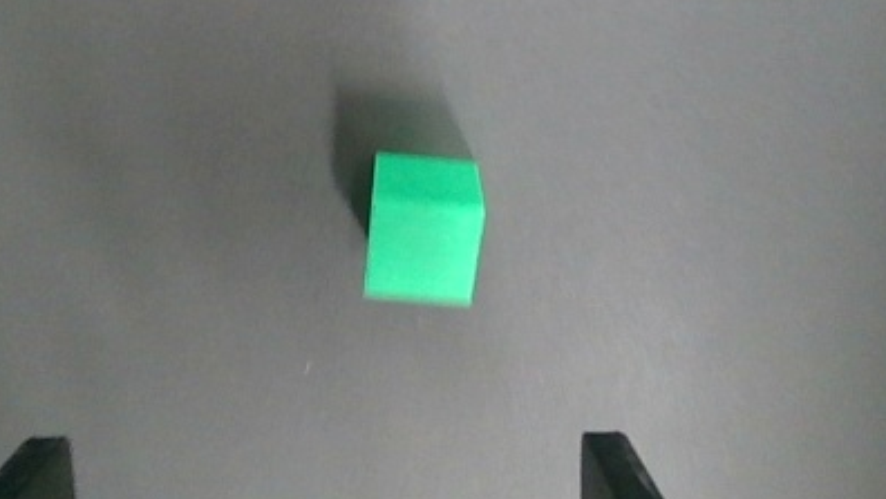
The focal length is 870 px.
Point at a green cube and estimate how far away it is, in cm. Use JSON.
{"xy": [426, 215], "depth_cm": 27.0}
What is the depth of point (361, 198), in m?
0.30
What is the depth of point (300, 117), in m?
0.29
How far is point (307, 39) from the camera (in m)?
0.28
